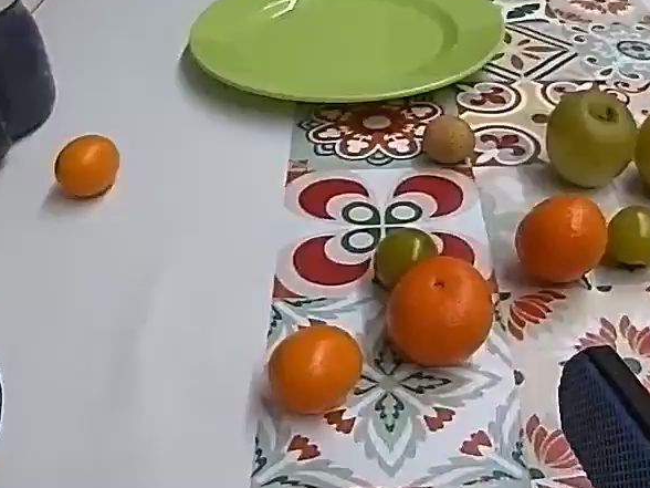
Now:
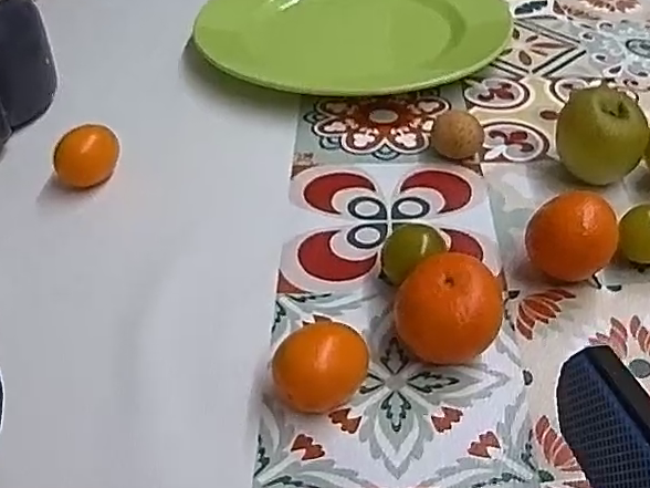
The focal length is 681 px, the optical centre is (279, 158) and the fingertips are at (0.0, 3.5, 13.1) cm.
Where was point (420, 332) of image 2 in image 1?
[412, 334]
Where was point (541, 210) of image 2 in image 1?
[531, 213]
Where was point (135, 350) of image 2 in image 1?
[128, 362]
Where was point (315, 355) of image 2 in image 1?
[310, 358]
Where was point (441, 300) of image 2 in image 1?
[432, 303]
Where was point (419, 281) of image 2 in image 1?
[411, 285]
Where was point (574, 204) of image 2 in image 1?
[563, 206]
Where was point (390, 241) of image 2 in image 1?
[383, 246]
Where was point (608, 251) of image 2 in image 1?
[597, 252]
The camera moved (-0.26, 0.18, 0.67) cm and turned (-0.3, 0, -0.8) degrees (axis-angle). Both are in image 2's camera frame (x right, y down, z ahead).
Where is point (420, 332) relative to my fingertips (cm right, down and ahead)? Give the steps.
Same point in image 1: (412, 334)
Lens distortion: small
With the camera's turn undone = (412, 334) rotated by (0.3, 0, 0.8) degrees = (409, 332)
Shift in x = 409 - 420 = -11 px
Pixels from centre = 409 - 279 = 130 px
Depth = (focal length * move right - pixels from centre * move ahead) / shift = (681 * (-0.26) - 130 * 0.67) / (-11) = (-177.06 - 87.1) / (-11) = -264.16 / (-11) = 24.0 cm
Right of the camera: about 5.2 cm
Down from the camera: about 6.4 cm
From the fingertips = (right, down, depth) - fingertips = (5.2, 6.4, 24.0) - (0.0, 3.5, 13.1) = (5.2, 2.9, 10.9) cm
Between the fingers? no
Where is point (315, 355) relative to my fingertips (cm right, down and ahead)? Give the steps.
Same point in image 1: (310, 358)
Lens distortion: small
With the camera's turn undone = (310, 358) rotated by (0.3, 0, 0.8) degrees = (307, 355)
Shift in x = 307 - 315 = -8 px, too small to triangulate
Estimated depth: about 22.6 cm
Right of the camera: about 1.2 cm
Down from the camera: about 6.8 cm
From the fingertips = (right, down, depth) - fingertips = (1.2, 6.8, 22.6) - (0.0, 3.5, 13.1) = (1.2, 3.3, 9.5) cm
Between the fingers? no
